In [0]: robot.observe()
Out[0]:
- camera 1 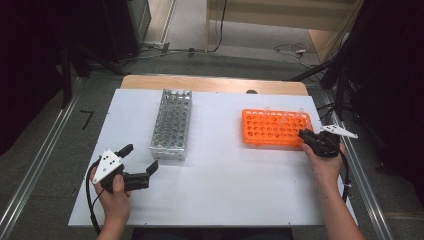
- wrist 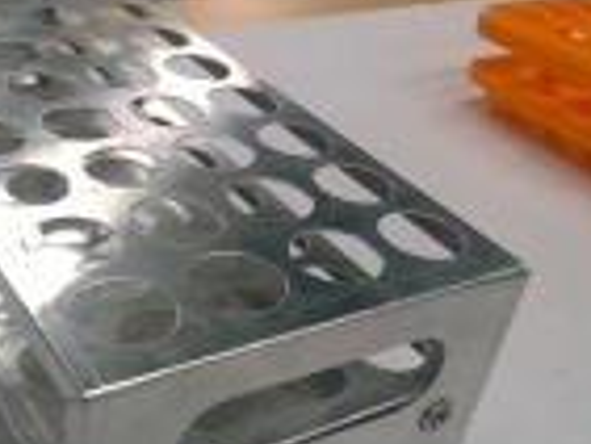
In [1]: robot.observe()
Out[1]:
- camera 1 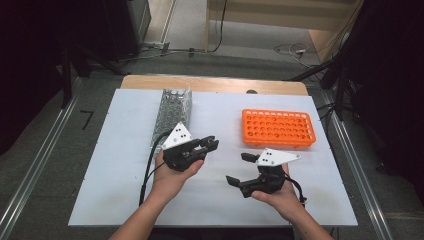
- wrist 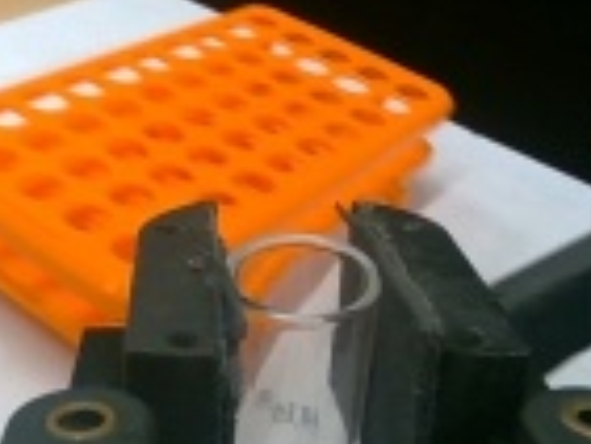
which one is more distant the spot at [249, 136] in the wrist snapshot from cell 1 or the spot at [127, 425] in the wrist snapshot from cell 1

spot at [249, 136] in the wrist snapshot from cell 1

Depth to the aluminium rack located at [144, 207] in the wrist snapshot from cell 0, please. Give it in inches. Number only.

7.4

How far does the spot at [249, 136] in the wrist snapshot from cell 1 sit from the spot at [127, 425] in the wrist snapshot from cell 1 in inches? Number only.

12.1

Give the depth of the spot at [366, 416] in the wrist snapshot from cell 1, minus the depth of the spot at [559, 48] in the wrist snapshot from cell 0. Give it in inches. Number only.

-12.4

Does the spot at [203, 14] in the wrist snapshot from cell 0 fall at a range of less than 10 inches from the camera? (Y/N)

N.

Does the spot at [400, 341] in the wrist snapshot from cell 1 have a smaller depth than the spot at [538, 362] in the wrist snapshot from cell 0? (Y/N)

Y.

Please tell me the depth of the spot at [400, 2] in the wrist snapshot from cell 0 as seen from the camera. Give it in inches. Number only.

26.3

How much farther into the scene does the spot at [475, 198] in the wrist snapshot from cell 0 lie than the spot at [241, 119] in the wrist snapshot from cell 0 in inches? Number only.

5.7

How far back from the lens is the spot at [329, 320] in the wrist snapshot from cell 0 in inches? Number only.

6.5

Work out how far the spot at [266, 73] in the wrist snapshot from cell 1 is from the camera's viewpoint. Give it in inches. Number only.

16.9

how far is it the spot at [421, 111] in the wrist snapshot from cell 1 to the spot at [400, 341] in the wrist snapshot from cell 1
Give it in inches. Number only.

13.9

